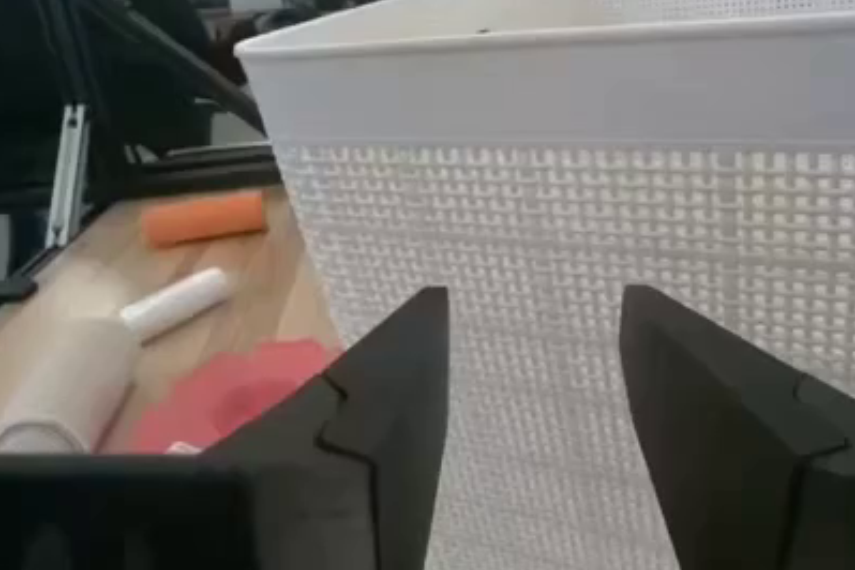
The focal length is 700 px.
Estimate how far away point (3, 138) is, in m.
0.794
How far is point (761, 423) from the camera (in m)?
0.064
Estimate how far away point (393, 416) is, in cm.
6.4
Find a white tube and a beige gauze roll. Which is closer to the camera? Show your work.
White tube: at (189, 296), depth ≈ 49.6 cm
Beige gauze roll: at (69, 395), depth ≈ 36.5 cm
Comparison: 36.5 < 49.6
Answer: beige gauze roll
